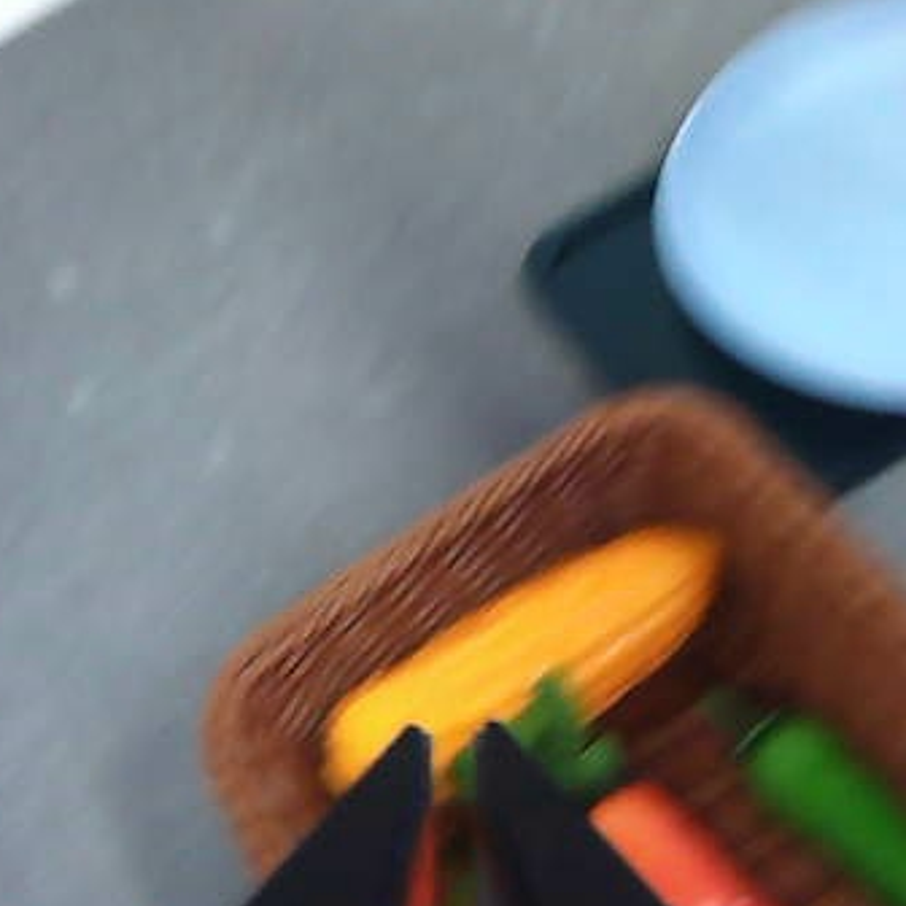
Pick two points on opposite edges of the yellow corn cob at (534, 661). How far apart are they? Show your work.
Physical size ≈ 14.2 cm
Edges: (326, 773), (721, 562)
Size in pixels = √((721 − 326)² + (773 − 562)²) = 448 px
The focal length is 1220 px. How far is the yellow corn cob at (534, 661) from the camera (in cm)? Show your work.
Depth = focal length × physical size ÷ size in pixels = 1220 × 14.2 ÷ 448 = 38.7 cm
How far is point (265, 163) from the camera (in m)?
0.60
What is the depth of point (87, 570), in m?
0.51
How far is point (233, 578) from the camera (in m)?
0.48
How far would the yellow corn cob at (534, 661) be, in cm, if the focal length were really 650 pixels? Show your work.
Depth = focal length × physical size ÷ size in pixels = 650 × 14.2 ÷ 448 = 20.6 cm
